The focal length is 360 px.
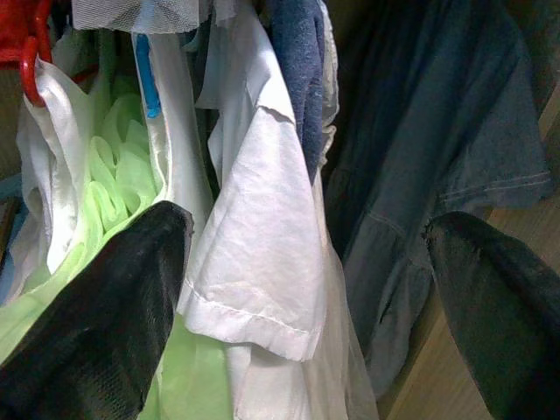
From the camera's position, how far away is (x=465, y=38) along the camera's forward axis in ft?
1.059

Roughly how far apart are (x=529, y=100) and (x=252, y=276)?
25.8cm

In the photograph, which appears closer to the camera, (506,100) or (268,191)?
(268,191)

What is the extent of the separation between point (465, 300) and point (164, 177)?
0.255 m

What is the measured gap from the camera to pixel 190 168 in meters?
0.310

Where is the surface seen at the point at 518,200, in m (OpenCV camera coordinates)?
(0.197, -0.004, 0.290)

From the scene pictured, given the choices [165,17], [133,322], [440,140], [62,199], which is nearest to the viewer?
[133,322]

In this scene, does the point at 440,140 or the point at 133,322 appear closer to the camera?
the point at 133,322

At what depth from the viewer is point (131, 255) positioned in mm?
68

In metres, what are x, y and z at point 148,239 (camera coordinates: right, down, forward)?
(-0.028, 0.007, 0.074)

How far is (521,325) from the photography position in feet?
0.208

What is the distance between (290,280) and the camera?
229mm

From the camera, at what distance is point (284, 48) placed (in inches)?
8.36

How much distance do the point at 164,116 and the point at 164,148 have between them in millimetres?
36

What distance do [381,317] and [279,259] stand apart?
1.053ft

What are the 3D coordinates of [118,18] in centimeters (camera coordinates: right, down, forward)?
(-7.7, -8.9, 16.7)

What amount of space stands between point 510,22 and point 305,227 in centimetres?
24.7

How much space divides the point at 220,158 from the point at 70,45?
0.467ft

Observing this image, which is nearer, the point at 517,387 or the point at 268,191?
the point at 517,387

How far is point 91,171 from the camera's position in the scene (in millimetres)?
262

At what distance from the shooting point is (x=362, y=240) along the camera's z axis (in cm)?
47.3

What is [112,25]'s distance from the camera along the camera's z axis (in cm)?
16.7

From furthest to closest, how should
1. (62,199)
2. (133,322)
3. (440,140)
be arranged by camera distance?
(440,140) → (62,199) → (133,322)
